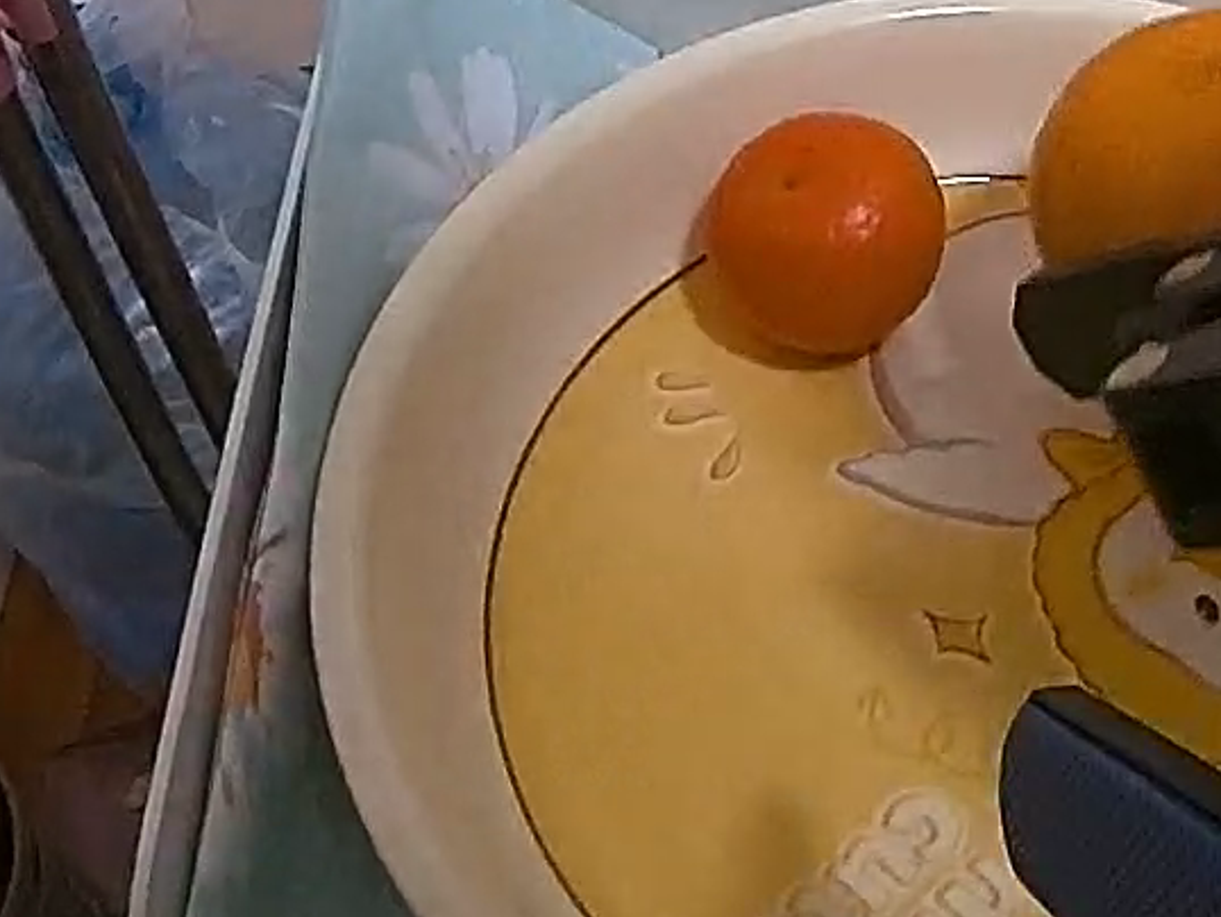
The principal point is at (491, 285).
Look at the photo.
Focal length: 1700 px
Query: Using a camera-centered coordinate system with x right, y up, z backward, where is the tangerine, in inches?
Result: [2.2, 0.5, -9.8]
